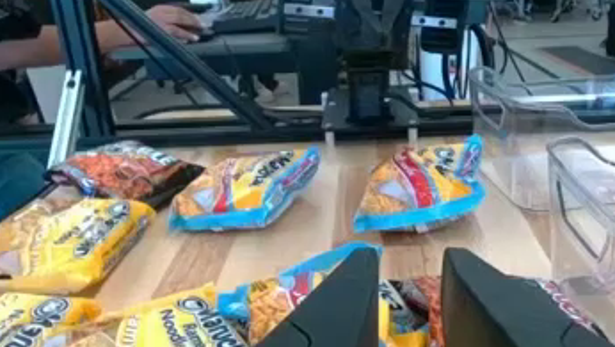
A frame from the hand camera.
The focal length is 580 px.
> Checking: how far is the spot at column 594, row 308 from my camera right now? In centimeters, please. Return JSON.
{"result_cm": 34}
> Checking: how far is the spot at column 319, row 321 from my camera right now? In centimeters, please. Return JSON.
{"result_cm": 7}
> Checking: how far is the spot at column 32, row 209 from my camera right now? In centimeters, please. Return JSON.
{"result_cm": 55}
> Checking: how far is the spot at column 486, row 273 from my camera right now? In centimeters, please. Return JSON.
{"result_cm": 9}
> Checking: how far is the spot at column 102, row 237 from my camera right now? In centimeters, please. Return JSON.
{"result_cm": 50}
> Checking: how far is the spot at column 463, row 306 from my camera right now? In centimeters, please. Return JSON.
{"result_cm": 9}
